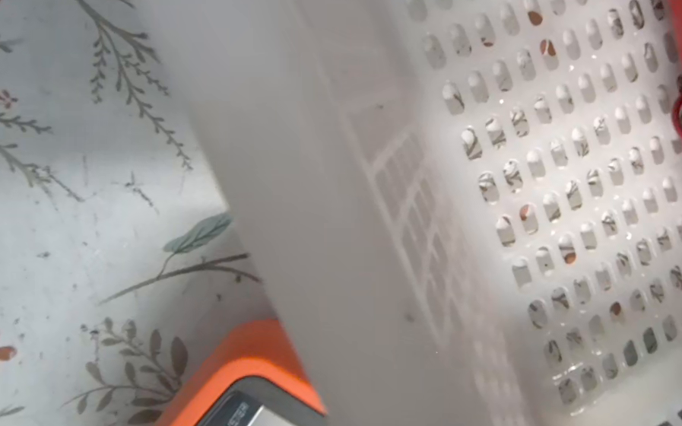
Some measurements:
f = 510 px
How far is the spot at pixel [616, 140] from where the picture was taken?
approximately 16.9 cm
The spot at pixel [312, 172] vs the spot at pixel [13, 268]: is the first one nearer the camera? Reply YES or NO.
YES
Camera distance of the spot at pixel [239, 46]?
approximately 7.0 cm
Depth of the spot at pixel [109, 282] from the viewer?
approximately 18.0 cm
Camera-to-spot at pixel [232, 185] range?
approximately 7.3 cm
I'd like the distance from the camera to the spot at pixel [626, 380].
approximately 18.4 cm
